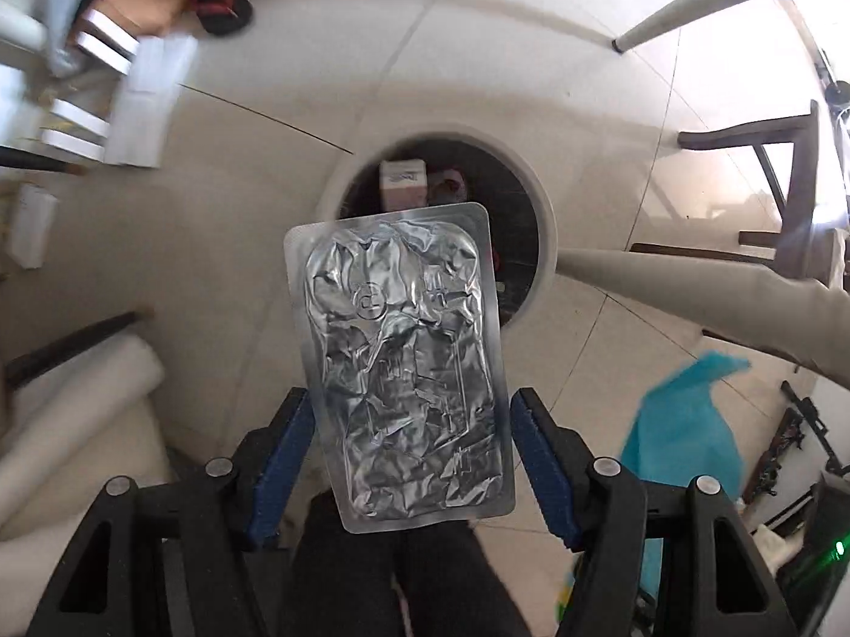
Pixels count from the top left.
Is there a crumpled silver foil blister pack in view? (Y/N)
Answer:
Y.
Guess how far the round trash bin is from the lens. Answer in millimeters.
Answer:
About 354 mm.
